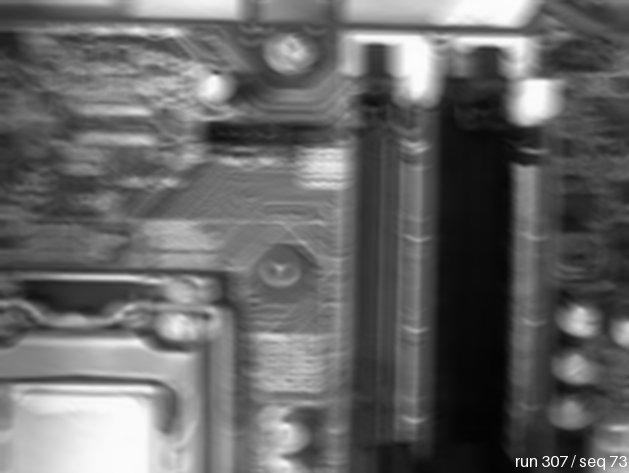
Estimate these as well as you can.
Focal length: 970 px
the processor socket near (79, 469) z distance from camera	19.4 cm
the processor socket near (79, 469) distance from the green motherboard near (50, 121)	6.9 cm
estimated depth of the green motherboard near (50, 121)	19.1 cm
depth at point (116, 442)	19.4 cm
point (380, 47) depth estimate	17.8 cm
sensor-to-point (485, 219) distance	17.6 cm
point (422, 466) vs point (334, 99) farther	Point (334, 99)
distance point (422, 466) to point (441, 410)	3.1 cm
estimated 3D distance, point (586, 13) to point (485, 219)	4.8 cm
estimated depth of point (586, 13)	18.7 cm
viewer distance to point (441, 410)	18.1 cm
